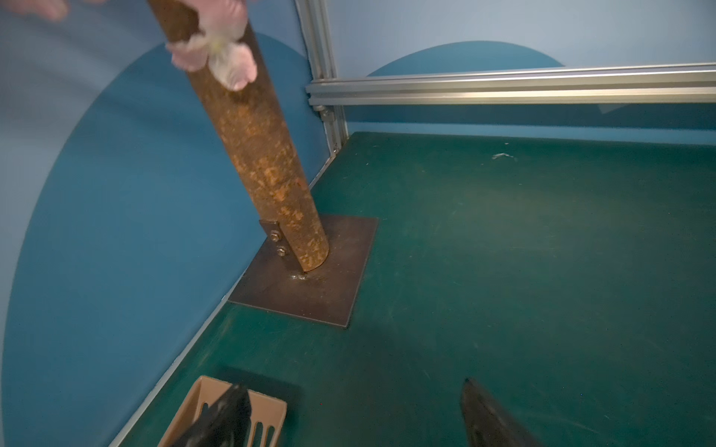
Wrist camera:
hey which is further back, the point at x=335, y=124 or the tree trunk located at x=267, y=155 the point at x=335, y=124
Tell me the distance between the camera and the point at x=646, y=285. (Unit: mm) 213 mm
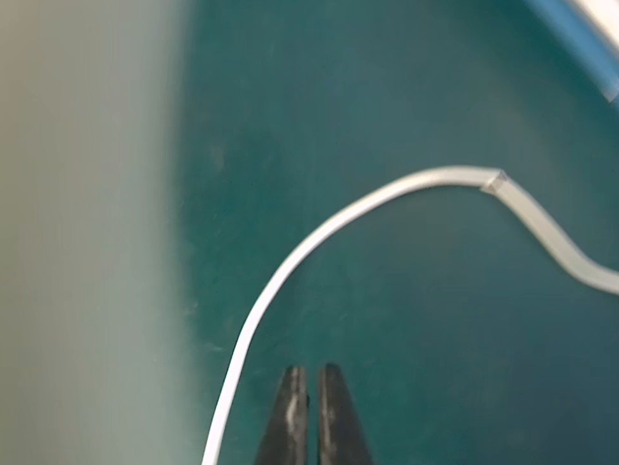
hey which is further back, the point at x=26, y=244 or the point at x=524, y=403 the point at x=524, y=403
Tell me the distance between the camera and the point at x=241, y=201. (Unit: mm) 341 mm
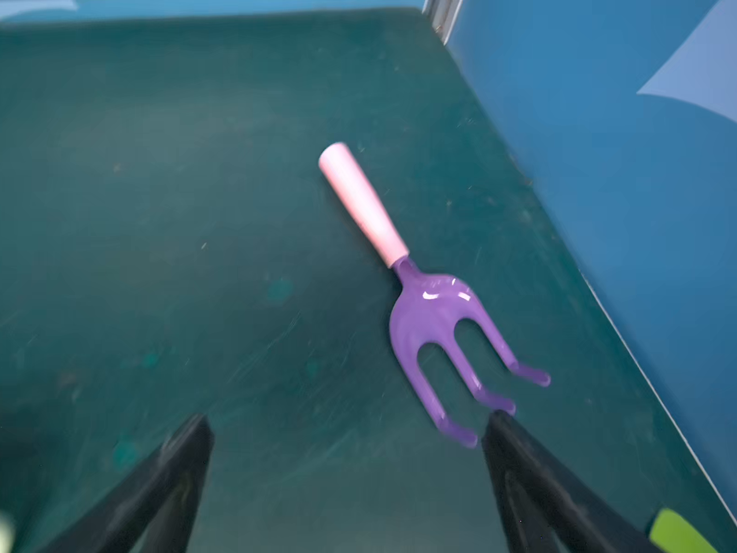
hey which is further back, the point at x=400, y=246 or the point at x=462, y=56 the point at x=462, y=56
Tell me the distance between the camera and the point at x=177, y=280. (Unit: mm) 204 mm
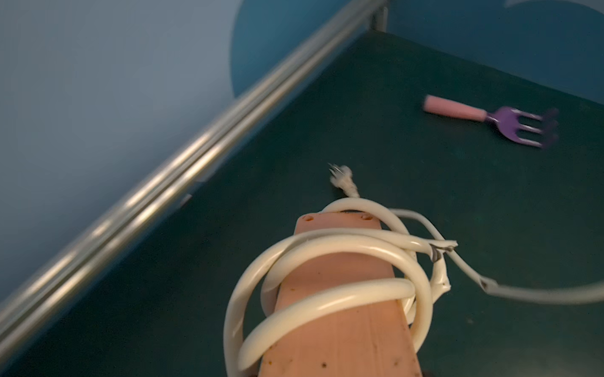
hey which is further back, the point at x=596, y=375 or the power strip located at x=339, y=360 the point at x=596, y=375
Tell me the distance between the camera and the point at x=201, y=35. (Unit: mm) 393 mm
